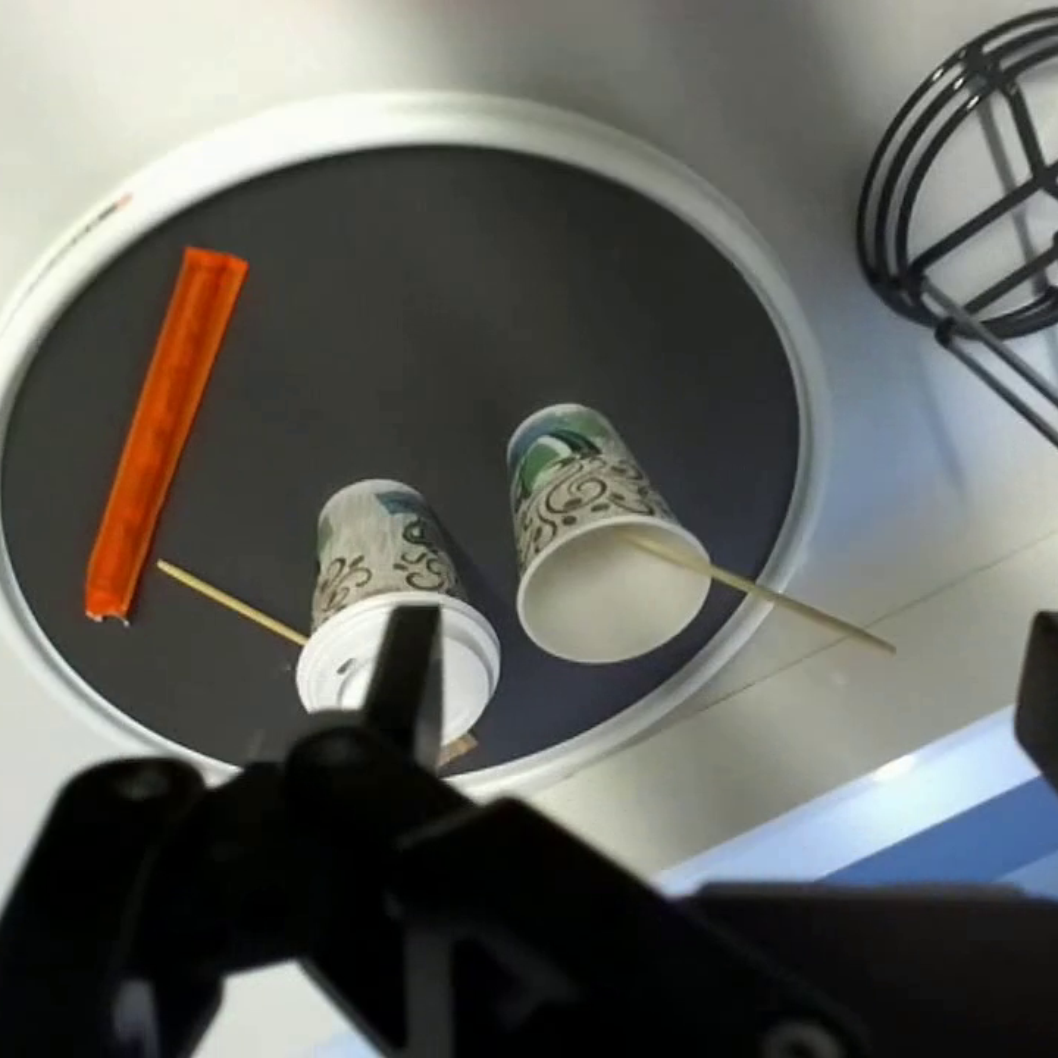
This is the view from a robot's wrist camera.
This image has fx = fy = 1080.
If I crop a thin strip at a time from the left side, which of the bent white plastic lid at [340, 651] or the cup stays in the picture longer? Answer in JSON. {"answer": "the cup"}
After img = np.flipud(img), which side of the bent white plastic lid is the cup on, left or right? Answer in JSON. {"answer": "right"}
